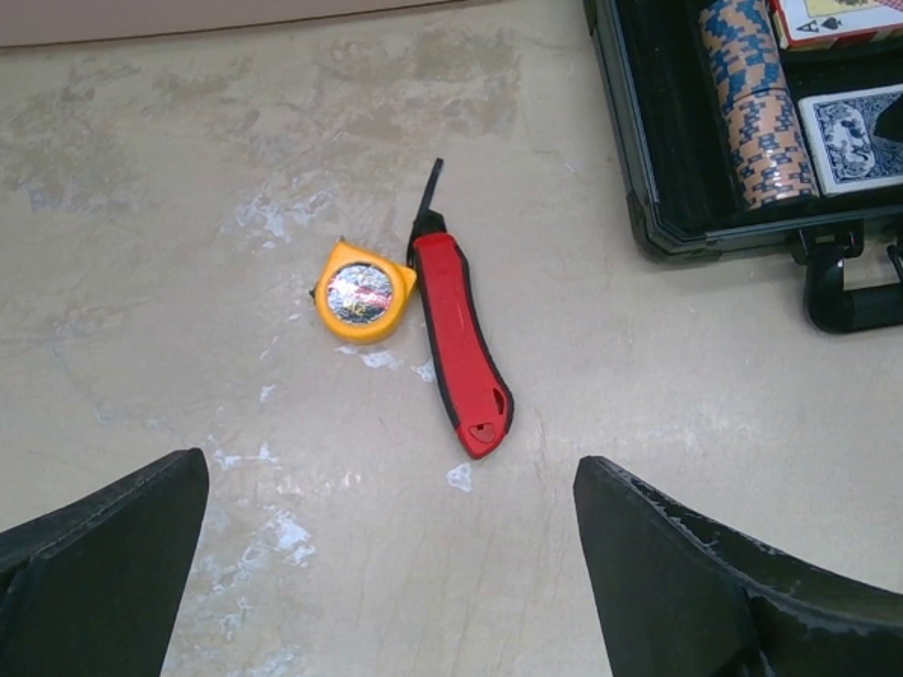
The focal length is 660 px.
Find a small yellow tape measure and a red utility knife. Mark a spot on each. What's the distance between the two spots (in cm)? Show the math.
Small yellow tape measure: at (367, 285), depth ≈ 40.6 cm
Red utility knife: at (473, 391), depth ≈ 39.1 cm
Difference across the image ≈ 9.1 cm
Depth difference = 40.6 − 39.1 = 1.5 cm
Distance = √(difference across the image² + depth difference²) = √(9.1² + 1.5²) = 9.2 cm
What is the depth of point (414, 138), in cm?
44.4
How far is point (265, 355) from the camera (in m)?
0.423
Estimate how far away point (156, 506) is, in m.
0.119
